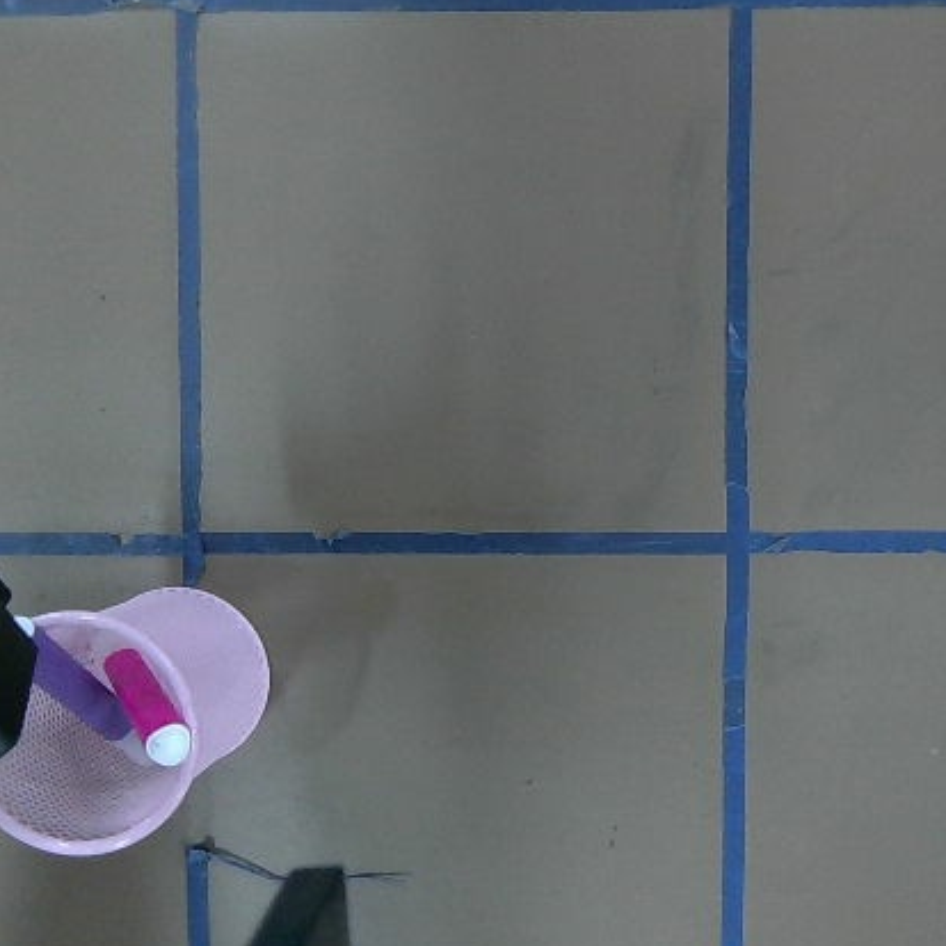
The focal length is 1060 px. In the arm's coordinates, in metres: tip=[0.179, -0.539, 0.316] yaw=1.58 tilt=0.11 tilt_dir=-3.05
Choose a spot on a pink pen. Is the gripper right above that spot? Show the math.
Pink pen: at (151, 709)
Spot straight below the gripper: (621, 631)
Gap right in the image ~ -0.172 m
Gap up in the image ~ -0.013 m
Image right, in the arm's axes = (cos(yaw), sin(yaw)) = (cos(1.58), sin(1.58)) = (-0.009, 1.000)
Image up, in the arm's axes = (-sin(yaw), cos(yaw)) = (-1.000, -0.009)
Move = gap right * image right + gap up * image up = -0.172 * (-0.009, 1.000) + (-0.013) * (-1.000, -0.009) = (0.015, -0.172) m
New position = tip + move = (0.179, -0.539) + (0.015, -0.172) = (0.194, -0.711) m
Distance to move = sqrt(0.015**2 + (-0.172)**2) = 0.173 m
Lined up (within 0.02 m)? 0.173 >= 0.02, so no
